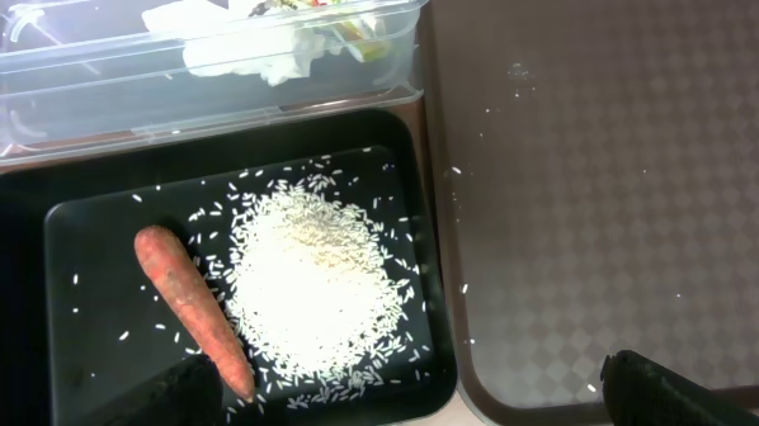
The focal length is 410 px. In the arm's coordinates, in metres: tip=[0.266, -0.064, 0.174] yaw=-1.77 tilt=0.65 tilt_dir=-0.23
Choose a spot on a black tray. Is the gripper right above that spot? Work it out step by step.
Black tray: pixel (89, 271)
Spot straight below the gripper: (400, 333)
Error right in the image ≈ -0.211 m
Error up in the image ≈ 0.038 m
Image right, in the arm's axes = (cos(yaw), sin(yaw)) = (cos(-1.77), sin(-1.77)) = (-0.198, -0.980)
Image up, in the arm's axes = (-sin(yaw), cos(yaw)) = (0.980, -0.198)
Move = error right * image right + error up * image up = -0.211 * (-0.198, -0.980) + 0.038 * (0.980, -0.198) = (0.079, 0.199) m
Goal = tip + move = (0.266, -0.064) + (0.079, 0.199) = (0.345, 0.135) m
Distance to move = sqrt(0.079^2 + 0.199^2) = 0.214 m
Lined up (within 0.02 m)? 0.214 >= 0.02, so no
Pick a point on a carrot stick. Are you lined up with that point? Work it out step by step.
Carrot stick: pixel (192, 311)
Spot straight below the gripper: (400, 333)
Error right in the image ≈ -0.127 m
Error up in the image ≈ 0.013 m
Image right, in the arm's axes = (cos(yaw), sin(yaw)) = (cos(-1.77), sin(-1.77)) = (-0.198, -0.980)
Image up, in the arm's axes = (-sin(yaw), cos(yaw)) = (0.980, -0.198)
Move = error right * image right + error up * image up = -0.127 * (-0.198, -0.980) + 0.013 * (0.980, -0.198) = (0.038, 0.122) m
Goal = tip + move = (0.266, -0.064) + (0.038, 0.122) = (0.304, 0.058) m
Distance to move = sqrt(0.038^2 + 0.122^2) = 0.128 m
Lined up (within 0.02 m)? 0.128 >= 0.02, so no
